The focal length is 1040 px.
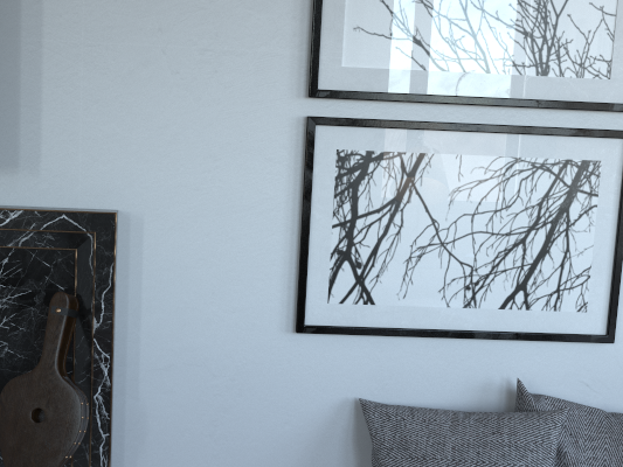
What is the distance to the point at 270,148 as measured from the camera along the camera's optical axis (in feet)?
8.08

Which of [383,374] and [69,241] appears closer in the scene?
[69,241]

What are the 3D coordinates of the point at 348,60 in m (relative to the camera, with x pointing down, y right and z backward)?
(-0.40, 0.09, -2.44)

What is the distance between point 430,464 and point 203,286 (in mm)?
677

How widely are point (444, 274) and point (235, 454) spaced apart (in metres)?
0.68

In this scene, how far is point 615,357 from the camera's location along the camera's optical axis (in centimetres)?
263

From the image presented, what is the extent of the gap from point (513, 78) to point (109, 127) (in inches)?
37.8

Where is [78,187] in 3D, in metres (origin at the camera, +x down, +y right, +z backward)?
(-0.11, -0.55, -2.42)

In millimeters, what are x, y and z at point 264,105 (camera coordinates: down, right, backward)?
(-301, -111, -2448)

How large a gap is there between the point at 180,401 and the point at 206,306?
0.24 m

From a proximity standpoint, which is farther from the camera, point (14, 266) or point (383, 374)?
point (383, 374)

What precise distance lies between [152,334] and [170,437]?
0.86ft

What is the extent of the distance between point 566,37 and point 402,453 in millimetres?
1051

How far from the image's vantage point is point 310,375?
2.54 metres

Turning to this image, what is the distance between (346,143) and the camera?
2.47 metres

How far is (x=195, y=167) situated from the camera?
2.45 m

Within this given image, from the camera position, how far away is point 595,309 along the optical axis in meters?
2.59

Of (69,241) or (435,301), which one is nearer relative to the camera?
(69,241)

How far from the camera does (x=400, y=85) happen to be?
8.07 feet

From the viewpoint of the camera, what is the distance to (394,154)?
8.15 ft

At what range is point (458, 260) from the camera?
99.8 inches
